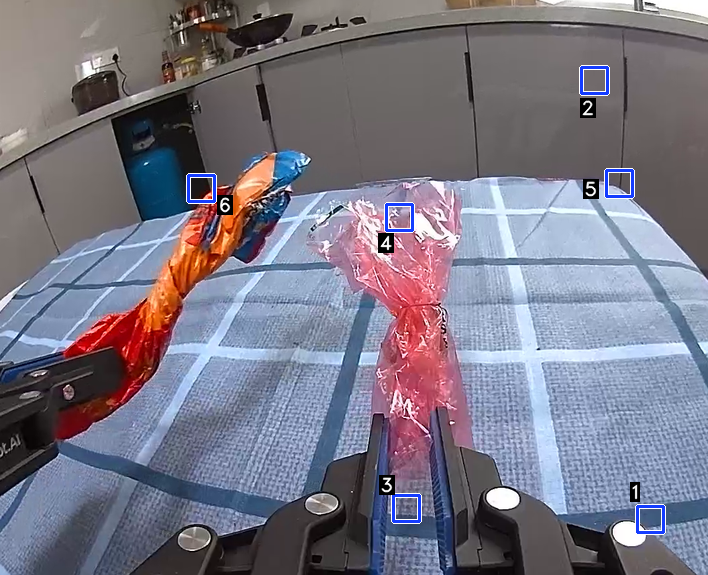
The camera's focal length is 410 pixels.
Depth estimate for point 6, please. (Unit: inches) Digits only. 75.2
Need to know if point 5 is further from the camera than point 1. yes
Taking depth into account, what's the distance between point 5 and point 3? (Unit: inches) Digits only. 43.7
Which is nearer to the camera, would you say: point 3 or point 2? point 3
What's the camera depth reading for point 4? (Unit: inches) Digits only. 6.2
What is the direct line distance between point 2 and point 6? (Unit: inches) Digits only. 67.9
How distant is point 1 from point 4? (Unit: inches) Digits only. 6.3
